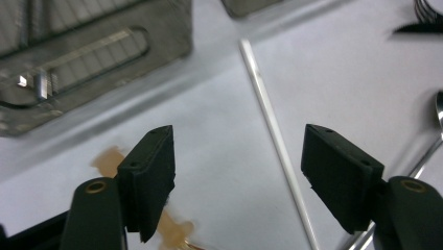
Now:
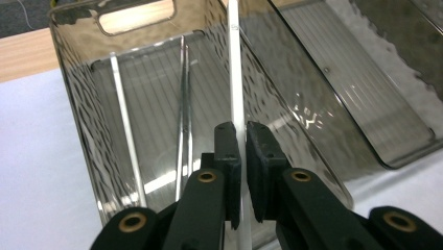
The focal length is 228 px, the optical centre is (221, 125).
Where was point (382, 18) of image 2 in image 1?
out of view
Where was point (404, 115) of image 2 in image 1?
out of view
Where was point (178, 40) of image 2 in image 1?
out of view
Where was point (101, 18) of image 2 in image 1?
out of view
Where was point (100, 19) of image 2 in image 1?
out of view
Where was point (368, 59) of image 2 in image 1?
out of view
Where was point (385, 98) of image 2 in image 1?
out of view
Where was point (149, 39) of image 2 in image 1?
out of view
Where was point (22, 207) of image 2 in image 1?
out of view
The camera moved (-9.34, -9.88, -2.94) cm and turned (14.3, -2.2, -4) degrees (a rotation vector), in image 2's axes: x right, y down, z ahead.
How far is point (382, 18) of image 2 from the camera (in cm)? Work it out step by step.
Match in image 1: out of view, so can't triangulate
Depth by eye ≈ 27.8 cm
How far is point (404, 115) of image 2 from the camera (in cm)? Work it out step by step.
Match in image 1: out of view, so can't triangulate
Depth by eye ≈ 27.4 cm
